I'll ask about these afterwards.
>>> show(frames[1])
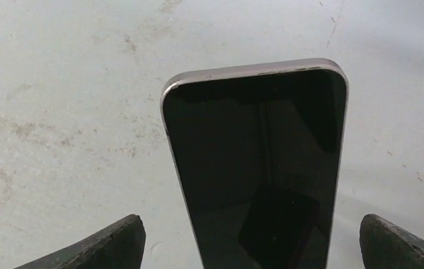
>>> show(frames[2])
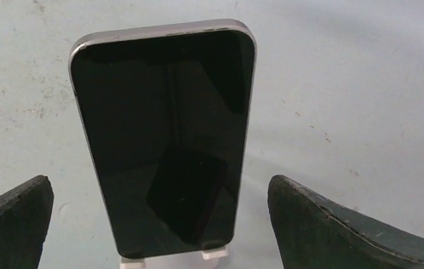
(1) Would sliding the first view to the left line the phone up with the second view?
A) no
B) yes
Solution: B
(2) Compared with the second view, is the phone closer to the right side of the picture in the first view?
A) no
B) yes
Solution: B
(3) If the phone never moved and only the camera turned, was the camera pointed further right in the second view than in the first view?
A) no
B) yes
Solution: B
